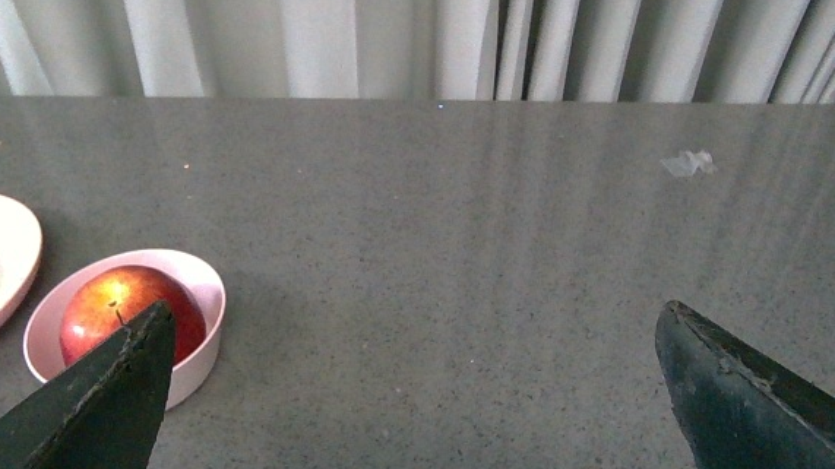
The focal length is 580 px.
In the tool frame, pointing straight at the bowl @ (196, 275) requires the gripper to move down.
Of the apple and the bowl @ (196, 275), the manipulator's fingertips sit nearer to the apple.
